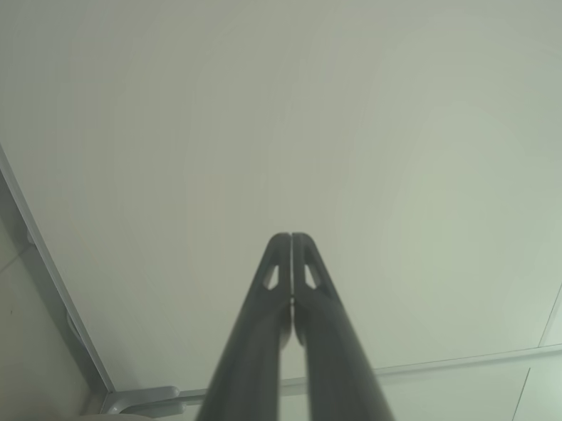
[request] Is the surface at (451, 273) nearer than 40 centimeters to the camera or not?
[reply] Nope.
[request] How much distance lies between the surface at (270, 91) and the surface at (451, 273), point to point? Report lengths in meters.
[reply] 0.577 meters.
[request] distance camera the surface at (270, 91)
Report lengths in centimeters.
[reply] 60.1 centimeters.
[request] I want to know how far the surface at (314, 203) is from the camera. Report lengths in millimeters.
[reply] 701 millimeters.
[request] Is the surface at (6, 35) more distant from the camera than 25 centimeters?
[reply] Yep.
